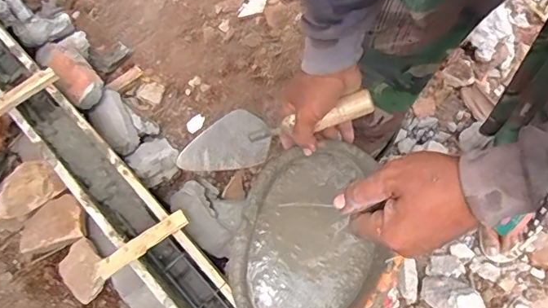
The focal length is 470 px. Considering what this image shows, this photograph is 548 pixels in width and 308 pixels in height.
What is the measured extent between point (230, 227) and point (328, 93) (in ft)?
1.808

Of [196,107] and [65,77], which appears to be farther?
[196,107]

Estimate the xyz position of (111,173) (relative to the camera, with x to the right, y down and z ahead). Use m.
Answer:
(-0.339, 0.043, 0.994)

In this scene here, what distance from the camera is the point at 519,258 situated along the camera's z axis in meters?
0.969

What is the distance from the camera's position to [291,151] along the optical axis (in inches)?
25.37

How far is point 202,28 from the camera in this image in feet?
4.264

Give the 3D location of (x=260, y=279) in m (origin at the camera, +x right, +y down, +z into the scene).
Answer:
(-0.017, 0.164, 0.606)

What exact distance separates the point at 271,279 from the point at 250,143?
0.639 ft

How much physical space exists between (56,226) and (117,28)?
645 mm

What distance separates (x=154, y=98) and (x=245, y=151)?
2.345ft

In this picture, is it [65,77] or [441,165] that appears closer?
[441,165]

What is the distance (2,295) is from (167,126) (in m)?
0.535

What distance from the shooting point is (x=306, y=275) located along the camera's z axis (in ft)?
2.022

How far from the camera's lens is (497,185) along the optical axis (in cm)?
35.1

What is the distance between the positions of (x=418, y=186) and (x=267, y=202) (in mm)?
280

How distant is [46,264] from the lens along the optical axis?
3.493 ft

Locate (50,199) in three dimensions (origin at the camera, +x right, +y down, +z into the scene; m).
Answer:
(-0.500, 0.103, 1.068)

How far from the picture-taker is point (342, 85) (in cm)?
57.1

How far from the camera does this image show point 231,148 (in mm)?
672

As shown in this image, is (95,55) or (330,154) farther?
(95,55)

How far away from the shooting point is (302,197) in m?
0.637

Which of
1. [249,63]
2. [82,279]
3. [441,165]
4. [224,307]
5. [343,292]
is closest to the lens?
[441,165]

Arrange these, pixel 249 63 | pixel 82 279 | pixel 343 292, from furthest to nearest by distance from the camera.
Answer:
1. pixel 249 63
2. pixel 82 279
3. pixel 343 292
